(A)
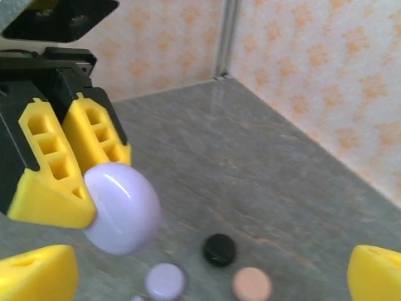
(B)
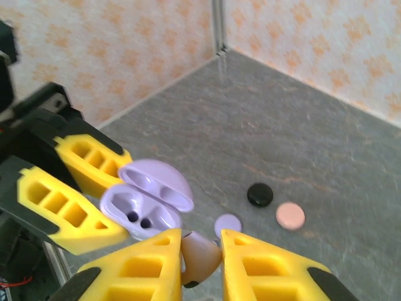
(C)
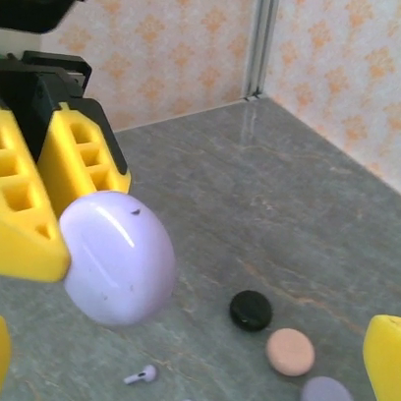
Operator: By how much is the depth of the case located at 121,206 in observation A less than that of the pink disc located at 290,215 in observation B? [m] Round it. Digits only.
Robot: 0.28
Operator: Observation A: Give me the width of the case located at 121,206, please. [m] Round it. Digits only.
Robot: 0.03
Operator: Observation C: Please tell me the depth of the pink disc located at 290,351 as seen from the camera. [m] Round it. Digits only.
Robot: 0.40
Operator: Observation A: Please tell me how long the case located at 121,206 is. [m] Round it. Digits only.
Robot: 0.04
